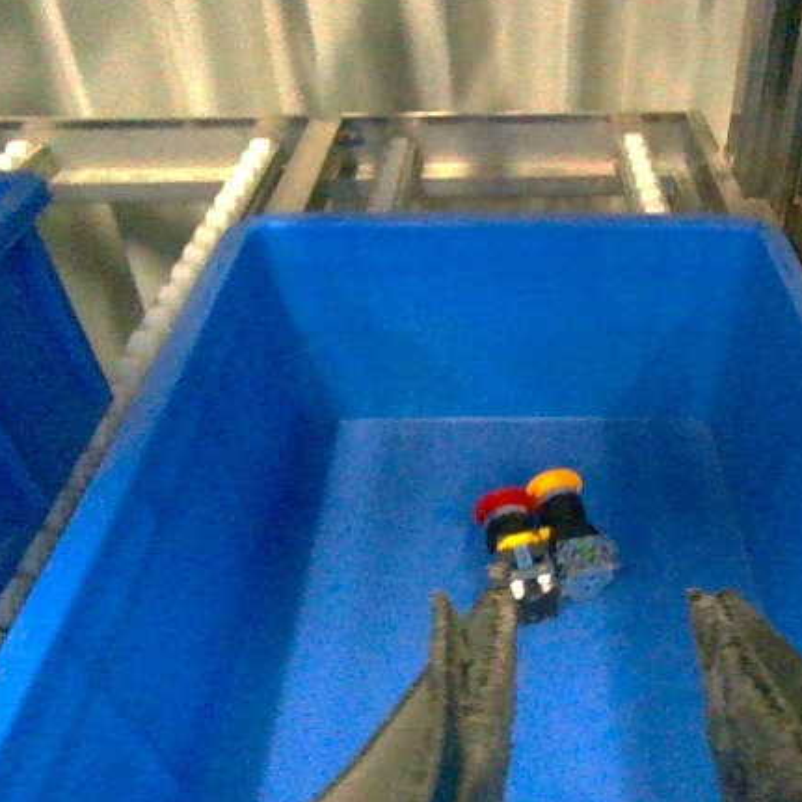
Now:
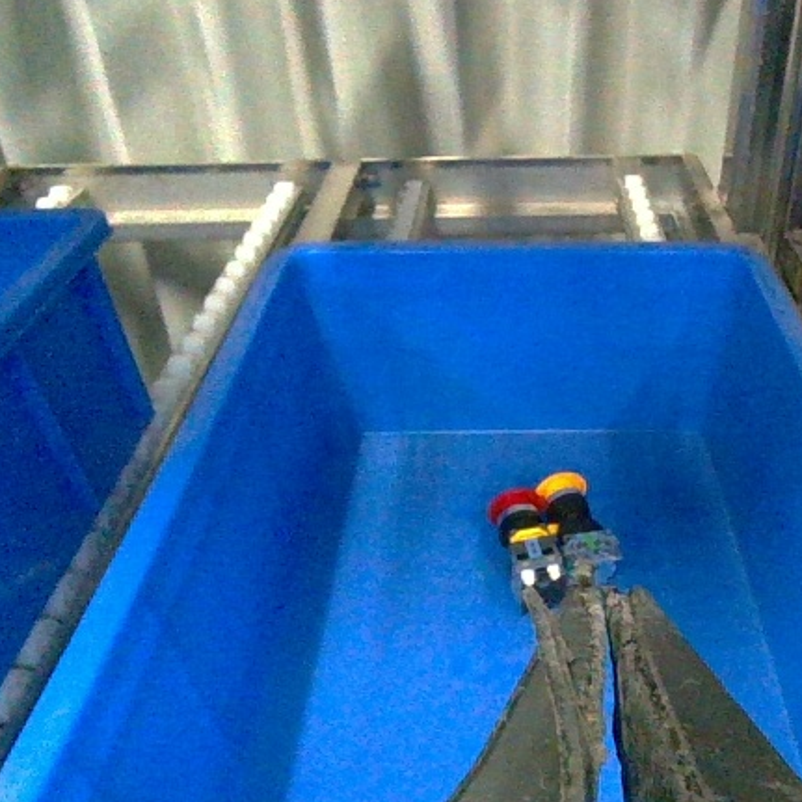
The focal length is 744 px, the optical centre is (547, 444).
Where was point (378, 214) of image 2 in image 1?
[361, 175]
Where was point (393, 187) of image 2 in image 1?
[377, 144]
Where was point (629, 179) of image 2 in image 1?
[629, 138]
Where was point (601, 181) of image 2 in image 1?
[599, 140]
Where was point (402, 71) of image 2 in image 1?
[386, 20]
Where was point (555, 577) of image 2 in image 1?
[546, 589]
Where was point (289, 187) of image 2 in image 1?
[264, 144]
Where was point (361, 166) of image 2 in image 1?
[343, 122]
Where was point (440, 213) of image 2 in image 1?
[427, 173]
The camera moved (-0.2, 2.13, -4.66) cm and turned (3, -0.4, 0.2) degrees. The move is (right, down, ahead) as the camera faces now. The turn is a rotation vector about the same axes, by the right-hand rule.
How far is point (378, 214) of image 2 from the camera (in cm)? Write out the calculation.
In image 1: (361, 175)
Lens distortion: small
Corrected for the turn = (361, 175) rotated by (-3, 0.4, -0.2) degrees = (369, 219)
Parallax in x = 369 - 378 = -9 px, too small to triangulate
Depth ≈ 103.0 cm
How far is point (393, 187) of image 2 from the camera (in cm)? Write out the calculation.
In image 1: (377, 144)
Lens distortion: small
Corrected for the turn = (377, 144) rotated by (-3, 0.4, -0.2) degrees = (385, 189)
Parallax in x = 385 - 393 = -8 px, too small to triangulate
Depth ≈ 104.8 cm
